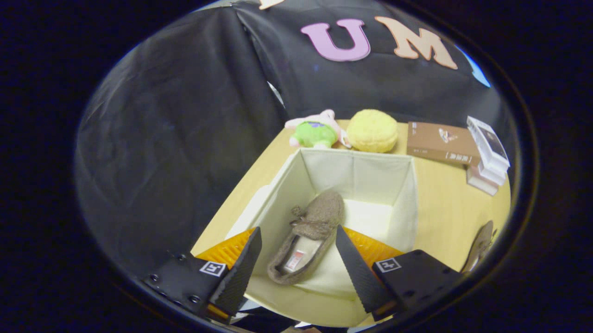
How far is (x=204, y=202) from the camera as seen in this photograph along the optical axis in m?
0.54

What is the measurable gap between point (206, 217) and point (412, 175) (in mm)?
724

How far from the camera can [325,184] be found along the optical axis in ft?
1.04

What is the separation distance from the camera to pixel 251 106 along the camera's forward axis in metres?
0.69

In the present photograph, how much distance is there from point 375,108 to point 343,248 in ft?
2.57

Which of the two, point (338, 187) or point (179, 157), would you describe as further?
point (179, 157)

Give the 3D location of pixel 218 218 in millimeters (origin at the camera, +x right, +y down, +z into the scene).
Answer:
(-280, 182, 446)

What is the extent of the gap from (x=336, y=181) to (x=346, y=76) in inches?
25.41

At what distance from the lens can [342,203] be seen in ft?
0.92

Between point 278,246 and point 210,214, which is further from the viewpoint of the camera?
point 210,214

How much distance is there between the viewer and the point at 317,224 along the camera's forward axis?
0.25 meters

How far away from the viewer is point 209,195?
0.56 m

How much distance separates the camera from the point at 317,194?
352mm

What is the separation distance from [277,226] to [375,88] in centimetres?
76.9

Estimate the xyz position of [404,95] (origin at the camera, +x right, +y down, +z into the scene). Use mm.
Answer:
(494, -418, 506)

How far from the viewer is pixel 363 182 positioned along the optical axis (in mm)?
265

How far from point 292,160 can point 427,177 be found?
0.37m

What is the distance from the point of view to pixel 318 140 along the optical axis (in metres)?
0.47

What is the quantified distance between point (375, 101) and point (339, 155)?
61.5cm

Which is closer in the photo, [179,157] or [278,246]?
[278,246]

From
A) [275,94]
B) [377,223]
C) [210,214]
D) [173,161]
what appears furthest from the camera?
[275,94]

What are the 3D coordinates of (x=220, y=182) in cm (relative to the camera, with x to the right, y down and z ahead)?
(-35.2, 5.1, 60.6)

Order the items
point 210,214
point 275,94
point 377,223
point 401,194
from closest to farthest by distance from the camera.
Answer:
point 401,194 → point 377,223 → point 210,214 → point 275,94
